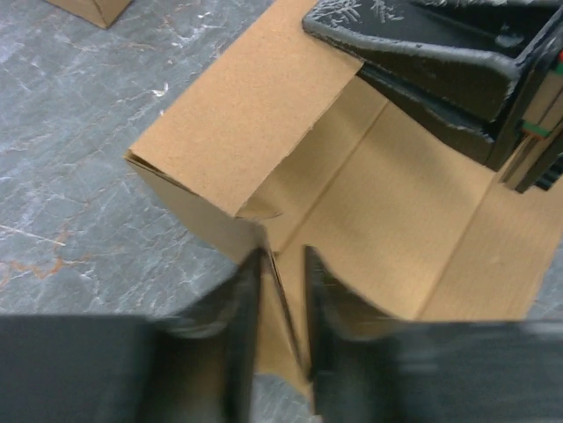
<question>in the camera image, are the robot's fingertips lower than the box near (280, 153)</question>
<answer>Yep.</answer>
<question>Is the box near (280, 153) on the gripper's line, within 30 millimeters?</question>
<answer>Nope.</answer>
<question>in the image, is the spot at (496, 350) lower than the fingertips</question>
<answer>Yep.</answer>
